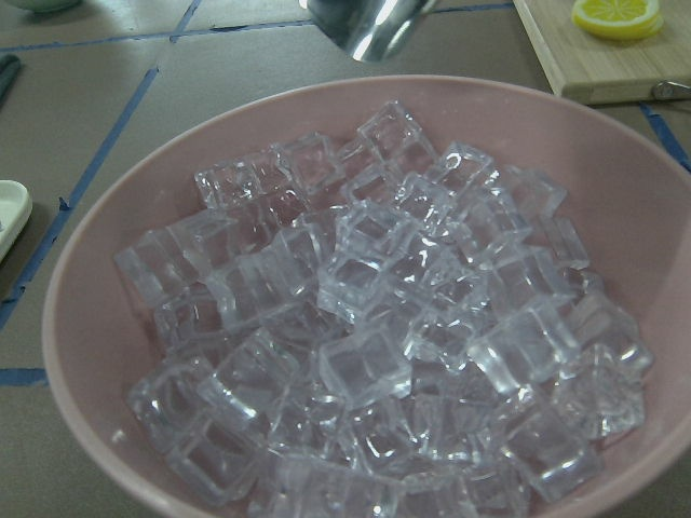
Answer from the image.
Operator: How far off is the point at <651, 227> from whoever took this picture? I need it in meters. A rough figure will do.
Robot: Looks like 0.19 meters.
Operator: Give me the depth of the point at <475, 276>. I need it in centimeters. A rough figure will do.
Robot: It's about 20 centimeters away.
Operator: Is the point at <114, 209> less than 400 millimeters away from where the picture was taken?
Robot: Yes.
